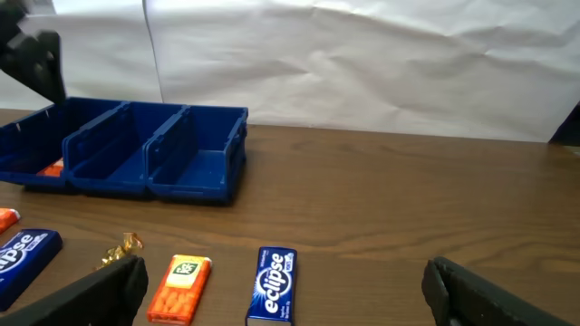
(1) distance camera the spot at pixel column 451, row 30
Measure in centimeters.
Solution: 50.9 cm
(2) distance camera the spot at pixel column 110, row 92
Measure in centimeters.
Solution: 59.9 cm
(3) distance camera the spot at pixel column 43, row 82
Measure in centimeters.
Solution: 31.3 cm
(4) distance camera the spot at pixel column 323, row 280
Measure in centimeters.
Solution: 29.7 cm
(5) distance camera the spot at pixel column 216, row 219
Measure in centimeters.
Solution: 36.6 cm
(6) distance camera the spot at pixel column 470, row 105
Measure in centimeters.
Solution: 58.0 cm
